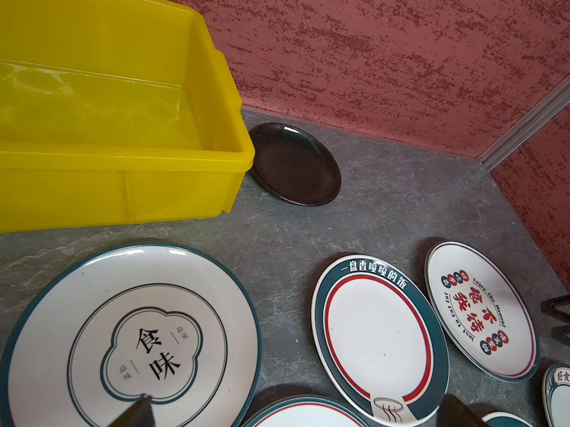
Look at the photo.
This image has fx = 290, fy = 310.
**Question:** If the image were flipped top to bottom before planning, on which side, right or left, would the yellow plastic bin seen at 66,103 appear?
**Answer:** Left.

**Question:** Which of the image's two halves, left or right, should you print if you want the yellow plastic bin seen at 66,103 in the print?
**Answer:** Left.

